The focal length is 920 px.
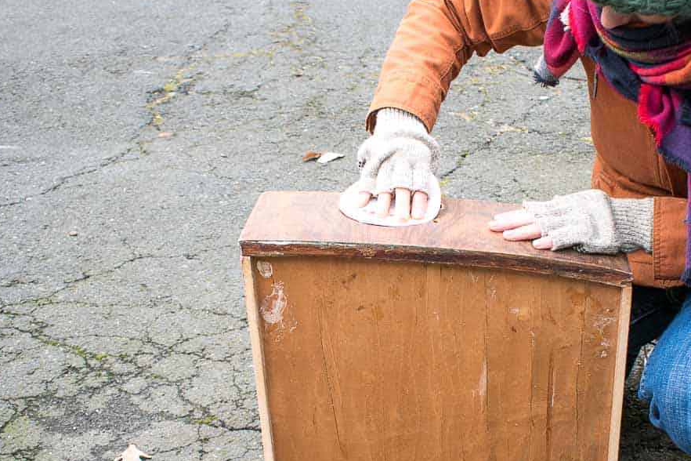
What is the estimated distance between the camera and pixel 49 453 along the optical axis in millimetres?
2402

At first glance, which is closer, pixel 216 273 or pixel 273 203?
pixel 273 203

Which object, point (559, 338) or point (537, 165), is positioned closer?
point (559, 338)

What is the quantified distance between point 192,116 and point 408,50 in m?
3.04

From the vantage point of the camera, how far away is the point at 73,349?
9.41ft

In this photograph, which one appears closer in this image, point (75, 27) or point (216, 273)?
point (216, 273)

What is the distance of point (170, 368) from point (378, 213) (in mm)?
1199

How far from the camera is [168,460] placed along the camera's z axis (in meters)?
2.36

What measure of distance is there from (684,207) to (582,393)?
41cm

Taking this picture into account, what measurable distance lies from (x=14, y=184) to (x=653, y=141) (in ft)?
10.1

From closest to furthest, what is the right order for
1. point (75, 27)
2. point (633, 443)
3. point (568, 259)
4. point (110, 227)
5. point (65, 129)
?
point (568, 259)
point (633, 443)
point (110, 227)
point (65, 129)
point (75, 27)

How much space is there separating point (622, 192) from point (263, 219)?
0.83m

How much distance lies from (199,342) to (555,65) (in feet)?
4.88

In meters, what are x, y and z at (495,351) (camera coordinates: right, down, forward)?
(0.29, 0.24, 1.78)

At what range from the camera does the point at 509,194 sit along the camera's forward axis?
12.8 feet

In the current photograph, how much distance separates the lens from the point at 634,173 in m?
2.01

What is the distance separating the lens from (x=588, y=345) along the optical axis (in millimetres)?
1749

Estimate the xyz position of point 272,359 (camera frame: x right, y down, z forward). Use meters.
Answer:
(-0.14, 0.26, 1.83)

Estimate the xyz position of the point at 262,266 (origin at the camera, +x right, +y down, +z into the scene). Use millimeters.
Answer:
(-155, 69, 1748)

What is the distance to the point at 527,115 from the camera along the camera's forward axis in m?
4.93

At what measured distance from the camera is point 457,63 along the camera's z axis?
2175mm

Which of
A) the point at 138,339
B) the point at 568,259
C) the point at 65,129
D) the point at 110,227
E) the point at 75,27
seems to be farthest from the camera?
the point at 75,27

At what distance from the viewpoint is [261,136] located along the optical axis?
15.4ft
